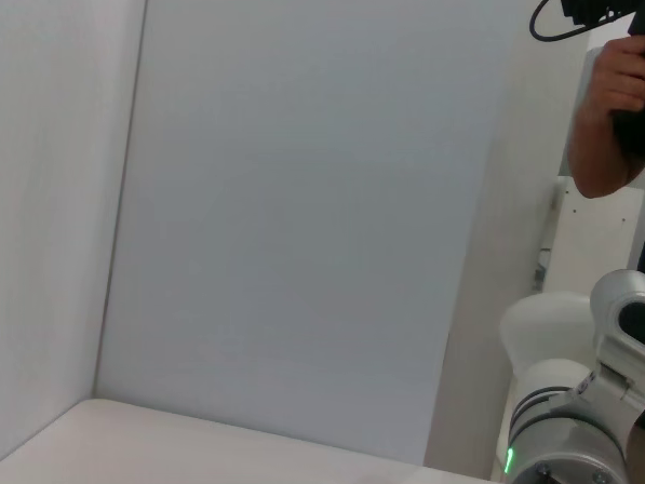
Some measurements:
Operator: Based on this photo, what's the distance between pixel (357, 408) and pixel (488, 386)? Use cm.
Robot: It comes to 106.9 cm.
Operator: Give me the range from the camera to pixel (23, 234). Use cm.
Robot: The camera is 53.8 cm from pixel (23, 234).
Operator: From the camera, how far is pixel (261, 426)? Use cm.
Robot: Approximately 73.7 cm.
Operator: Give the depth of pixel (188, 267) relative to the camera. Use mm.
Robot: I'd estimate 710 mm.
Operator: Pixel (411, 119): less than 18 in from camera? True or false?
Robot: False.
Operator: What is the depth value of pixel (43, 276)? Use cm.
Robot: About 58.5 cm from the camera.
